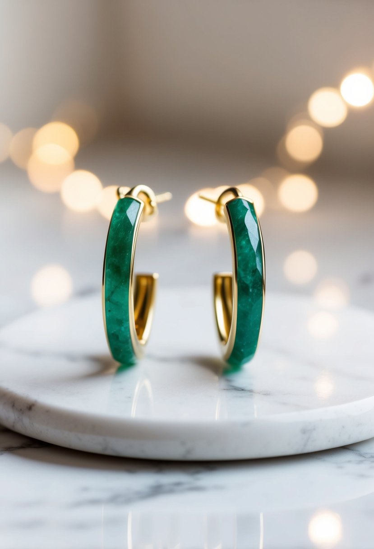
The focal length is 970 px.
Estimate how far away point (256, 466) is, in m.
0.126
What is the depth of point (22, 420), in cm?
13.1
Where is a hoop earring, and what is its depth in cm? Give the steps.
Pixel: (122, 280)
Endpoints: (124, 363), (135, 187)
Span in the image = √((135 - 124)² + (363 - 187)²) = 176 px
Physical span ≈ 2.5 cm
Depth = focal length × physical span / span in the image = 970 × 2.5 / 176 = 13.8 cm
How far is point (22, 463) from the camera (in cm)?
12.7
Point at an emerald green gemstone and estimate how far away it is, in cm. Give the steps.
Pixel: (247, 280)
Endpoints: (244, 199), (247, 360)
Span in the image = √((247 - 244)² + (360 - 199)²) = 161 px
Physical span ≈ 2.3 cm
Depth = focal length × physical span / span in the image = 970 × 2.3 / 161 = 13.9 cm
